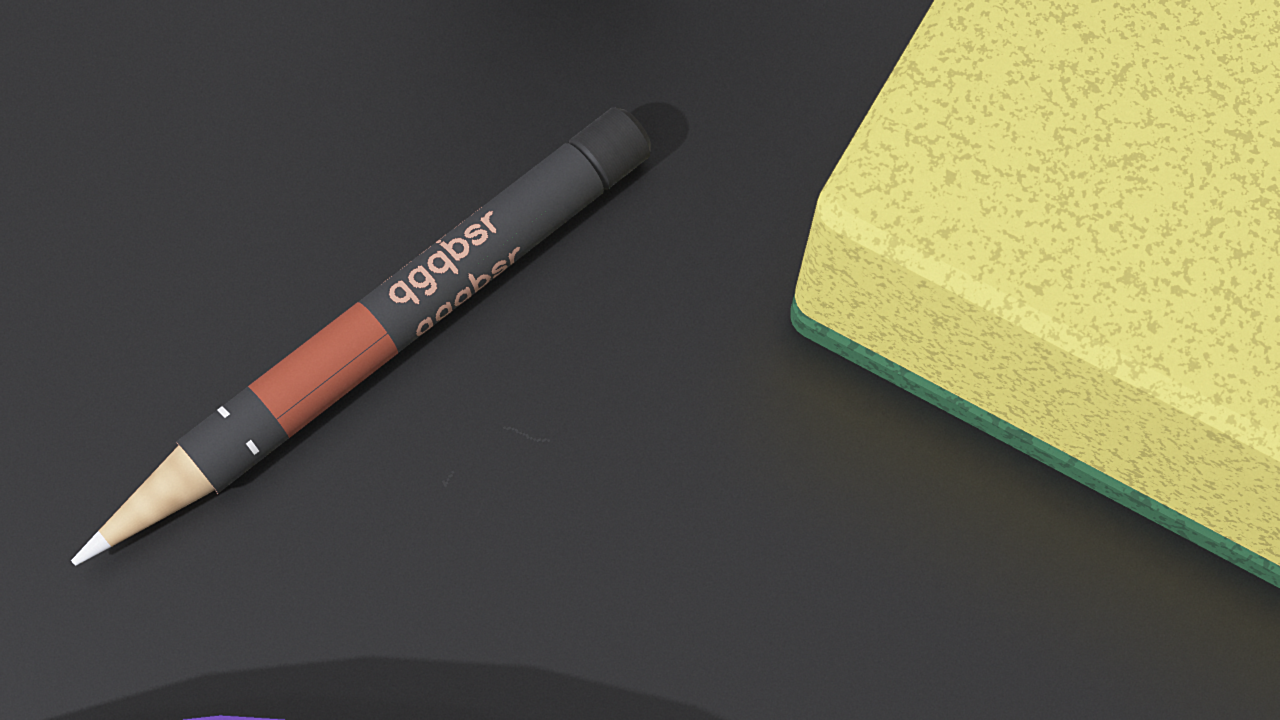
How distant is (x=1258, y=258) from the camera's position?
0.709 feet

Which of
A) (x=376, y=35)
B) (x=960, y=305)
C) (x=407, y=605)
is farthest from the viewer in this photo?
(x=376, y=35)

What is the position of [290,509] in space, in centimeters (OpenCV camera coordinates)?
(-4.6, 2.0, 24.3)

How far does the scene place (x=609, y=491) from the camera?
245mm

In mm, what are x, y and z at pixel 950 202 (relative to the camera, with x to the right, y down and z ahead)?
(37, -19, 218)

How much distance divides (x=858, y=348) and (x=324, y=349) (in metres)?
0.07

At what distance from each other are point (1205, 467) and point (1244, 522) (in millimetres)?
13

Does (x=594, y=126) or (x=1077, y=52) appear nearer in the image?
(x=1077, y=52)

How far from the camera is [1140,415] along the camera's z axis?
0.716 ft

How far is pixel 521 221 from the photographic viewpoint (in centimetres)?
24.9

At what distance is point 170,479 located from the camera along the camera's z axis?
0.24m

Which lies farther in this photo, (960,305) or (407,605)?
(407,605)

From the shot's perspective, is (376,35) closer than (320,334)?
No

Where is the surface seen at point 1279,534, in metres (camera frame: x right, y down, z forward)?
(0.078, 0.021, 0.226)

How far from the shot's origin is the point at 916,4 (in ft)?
0.89

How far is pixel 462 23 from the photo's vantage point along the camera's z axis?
0.27m

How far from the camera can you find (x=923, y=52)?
22.5cm

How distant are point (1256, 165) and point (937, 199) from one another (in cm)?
3.9

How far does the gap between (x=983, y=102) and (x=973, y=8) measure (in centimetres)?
1.3

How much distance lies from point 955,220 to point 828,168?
1.84 inches

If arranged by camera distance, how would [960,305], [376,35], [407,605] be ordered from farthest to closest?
1. [376,35]
2. [407,605]
3. [960,305]

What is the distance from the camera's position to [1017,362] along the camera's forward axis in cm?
22.3
